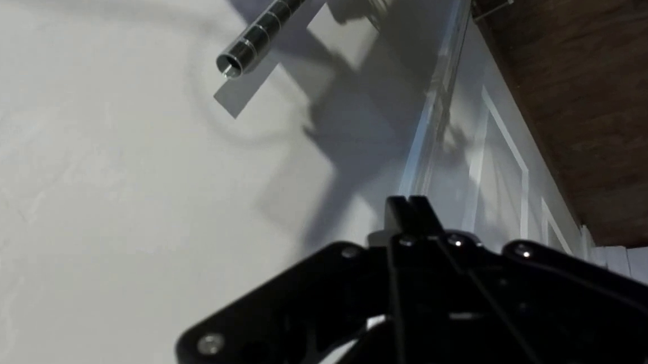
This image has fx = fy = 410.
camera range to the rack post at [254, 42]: 0.342 meters
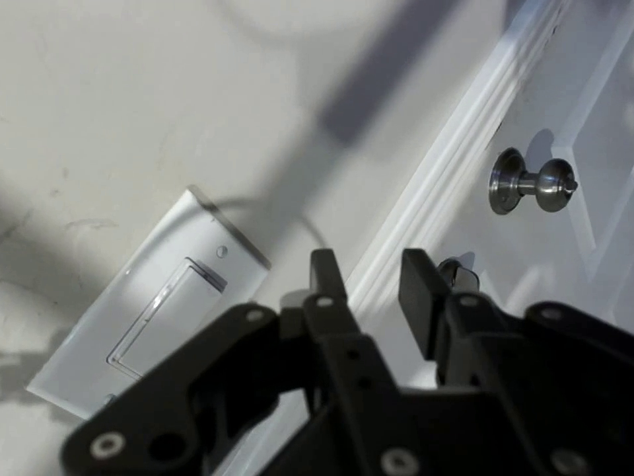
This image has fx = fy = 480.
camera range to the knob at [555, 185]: 0.498 meters
